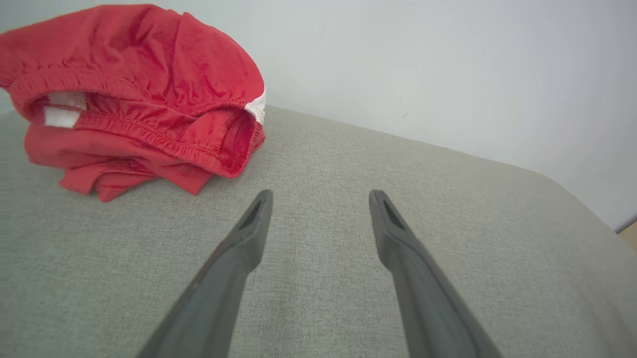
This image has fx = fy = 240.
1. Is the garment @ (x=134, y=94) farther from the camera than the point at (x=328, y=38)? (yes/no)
No
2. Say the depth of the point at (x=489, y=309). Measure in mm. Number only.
218
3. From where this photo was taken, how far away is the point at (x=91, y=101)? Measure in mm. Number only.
173
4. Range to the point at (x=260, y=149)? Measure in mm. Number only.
295
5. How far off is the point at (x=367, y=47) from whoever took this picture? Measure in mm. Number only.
532
